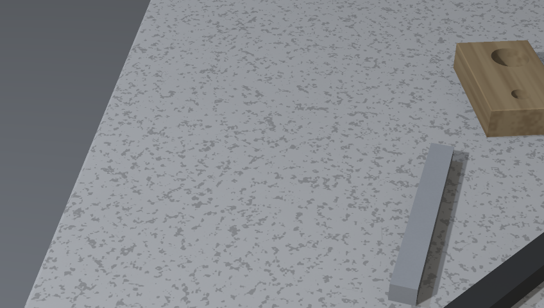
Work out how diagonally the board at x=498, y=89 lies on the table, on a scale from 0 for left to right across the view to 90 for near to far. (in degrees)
85

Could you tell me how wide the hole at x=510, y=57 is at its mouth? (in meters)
0.019

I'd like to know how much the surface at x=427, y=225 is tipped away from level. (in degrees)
0

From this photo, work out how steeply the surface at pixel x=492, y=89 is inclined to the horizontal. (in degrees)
0

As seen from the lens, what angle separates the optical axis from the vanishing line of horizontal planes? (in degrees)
36

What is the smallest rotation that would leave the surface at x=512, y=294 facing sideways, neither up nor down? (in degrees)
1

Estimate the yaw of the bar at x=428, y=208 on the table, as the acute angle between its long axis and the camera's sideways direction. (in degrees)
73

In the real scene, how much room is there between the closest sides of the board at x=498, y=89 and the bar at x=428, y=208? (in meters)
0.028

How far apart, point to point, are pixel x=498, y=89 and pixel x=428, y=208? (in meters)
0.094

